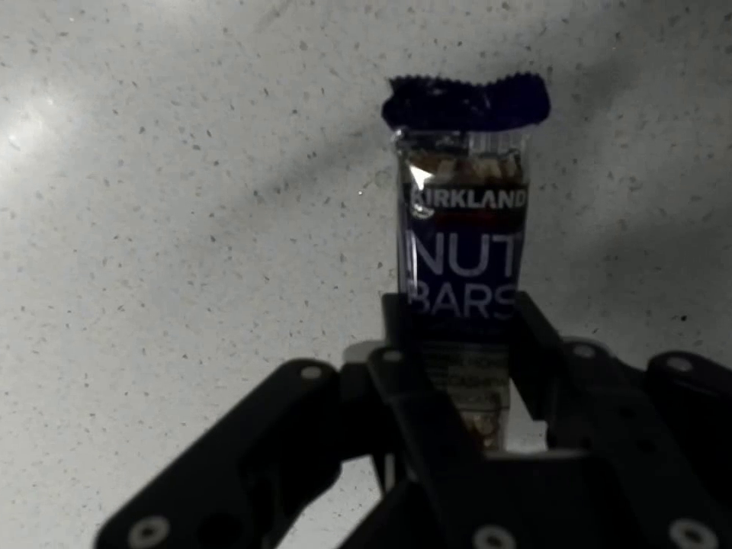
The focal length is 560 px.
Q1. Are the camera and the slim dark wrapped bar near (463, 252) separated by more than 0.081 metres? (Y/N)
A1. Y.

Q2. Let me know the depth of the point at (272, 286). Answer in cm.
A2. 25.1 centimetres.

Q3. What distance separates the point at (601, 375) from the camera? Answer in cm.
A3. 11.4 centimetres.

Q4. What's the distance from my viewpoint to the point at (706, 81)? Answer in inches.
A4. 7.5 inches.

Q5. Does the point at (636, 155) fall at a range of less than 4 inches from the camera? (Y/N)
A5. N.

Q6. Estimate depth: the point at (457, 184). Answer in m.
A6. 0.137 metres.

